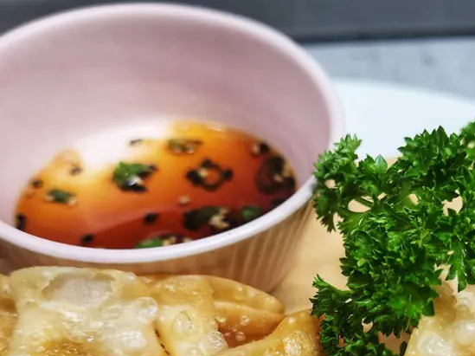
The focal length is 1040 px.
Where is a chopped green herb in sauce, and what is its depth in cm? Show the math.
Position in the image: (132, 176)
Edges: (113, 179), (157, 169)
Size in pixels = √((157 − 113)² + (179 − 169)²) = 45 px
True size ≈ 1.1 cm
Distance = focal length × true size ÷ size in pixels = 1040 × 1.1 ÷ 45 = 25.4 cm
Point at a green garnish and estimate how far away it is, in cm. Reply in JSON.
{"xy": [429, 224], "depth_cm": 19.5}
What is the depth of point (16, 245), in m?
0.202
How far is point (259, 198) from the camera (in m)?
0.241
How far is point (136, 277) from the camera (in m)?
0.201
